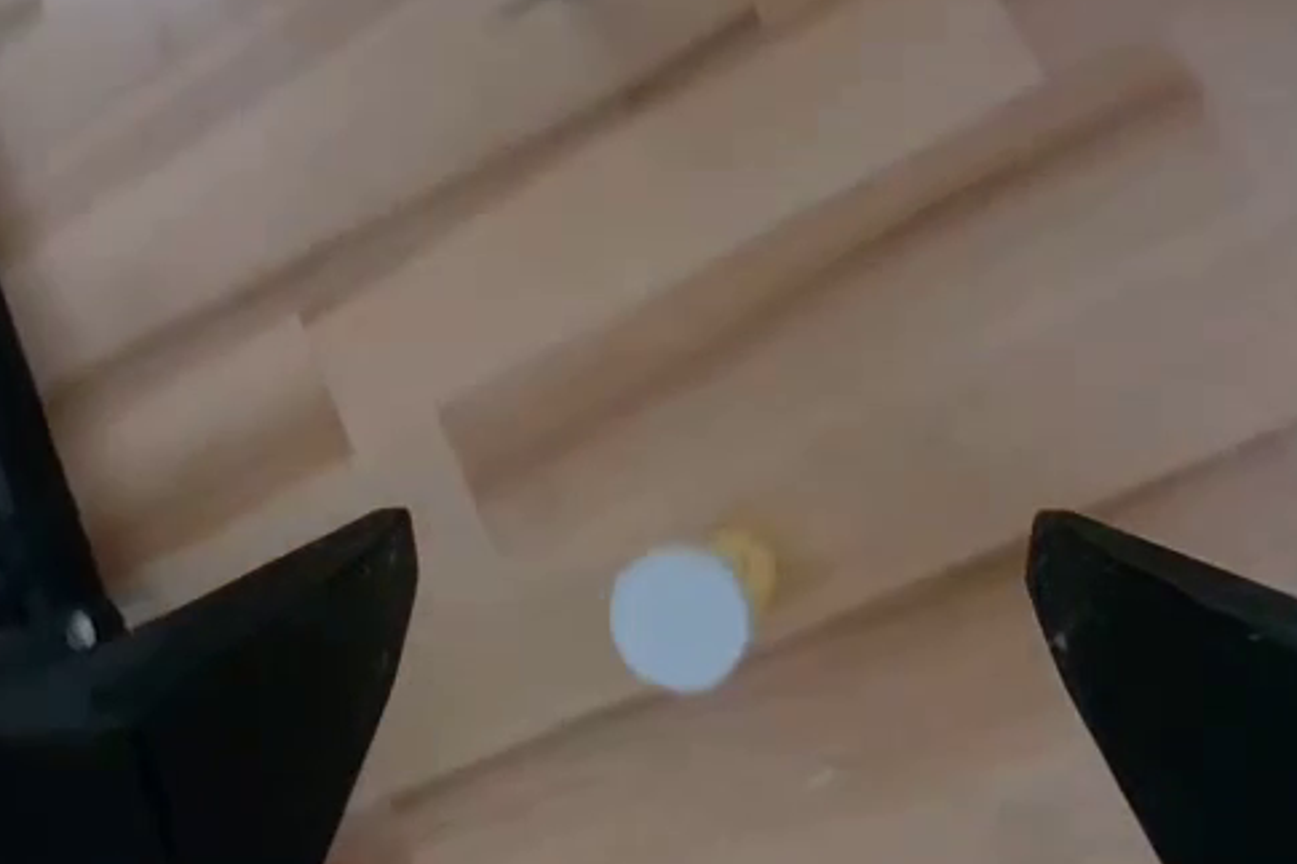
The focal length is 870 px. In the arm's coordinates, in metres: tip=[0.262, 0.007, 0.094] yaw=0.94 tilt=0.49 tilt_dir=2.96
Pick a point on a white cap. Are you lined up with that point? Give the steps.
White cap: at (680, 600)
Where the gripper would land: (795, 516)
Gap right in the picture ~ -0.017 m
Gap up in the picture ~ -0.012 m
Picture right, in the arm's axes = (cos(yaw), sin(yaw)) = (cos(0.94), sin(0.94)) = (0.590, 0.808)
Picture up, in the arm's axes = (-sin(yaw), cos(yaw)) = (-0.808, 0.590)
Move = gap right * picture right + gap up * picture up = -0.017 * (0.590, 0.808) + (-0.012) * (-0.808, 0.590) = (0.000, -0.021) m
New position = tip + move = (0.262, 0.007) + (0.000, -0.021) = (0.262, -0.014) m
Length of the move = sqrt(0.000**2 + (-0.021)**2) = 0.021 m
Lined up (within 0.02 m)? 0.021 >= 0.02, so no
